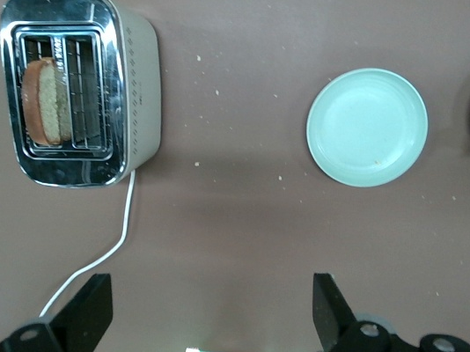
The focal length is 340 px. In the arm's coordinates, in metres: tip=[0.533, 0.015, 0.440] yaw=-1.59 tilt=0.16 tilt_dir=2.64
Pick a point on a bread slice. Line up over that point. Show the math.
Bread slice: pixel (43, 86)
Where the gripper would land: (247, 128)
Error right in the picture ≈ -0.228 m
Error up in the picture ≈ 0.088 m
Picture right, in the arm's axes = (cos(yaw), sin(yaw)) = (cos(-1.59), sin(-1.59)) = (-0.019, -1.000)
Picture up, in the arm's axes = (-sin(yaw), cos(yaw)) = (1.000, -0.019)
Move = error right × picture right + error up × picture up = -0.228 × (-0.019, -1.000) + 0.088 × (1.000, -0.019) = (0.092, 0.226) m
New position = tip + move = (0.533, 0.015) + (0.092, 0.226) = (0.625, 0.241) m
Distance to move = √(0.092² + 0.226²) = 0.244 m
Lined up before the move (within 0.02 m)? 0.244 ≥ 0.02, so no
